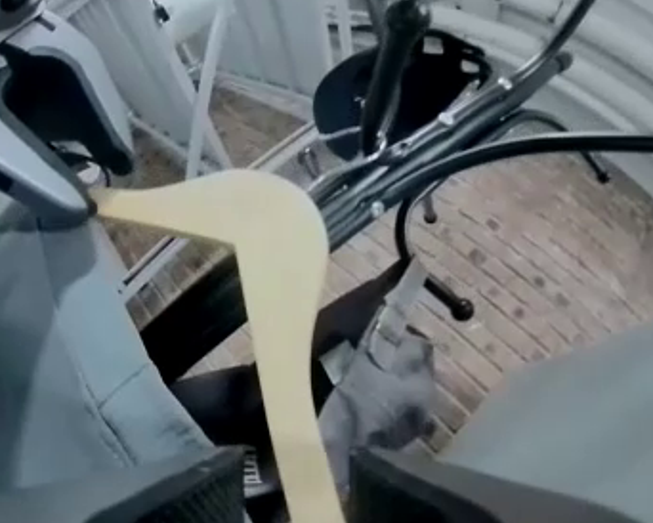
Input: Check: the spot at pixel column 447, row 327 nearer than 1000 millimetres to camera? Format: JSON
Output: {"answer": true}
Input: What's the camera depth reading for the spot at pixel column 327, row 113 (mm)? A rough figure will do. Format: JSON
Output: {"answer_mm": 299}
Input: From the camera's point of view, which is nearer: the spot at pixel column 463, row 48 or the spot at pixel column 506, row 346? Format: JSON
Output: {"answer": "spot at pixel column 463, row 48"}
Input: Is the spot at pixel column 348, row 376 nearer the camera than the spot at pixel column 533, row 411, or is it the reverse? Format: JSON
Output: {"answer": "spot at pixel column 348, row 376"}
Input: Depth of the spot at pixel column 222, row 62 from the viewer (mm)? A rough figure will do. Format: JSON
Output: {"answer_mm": 1146}
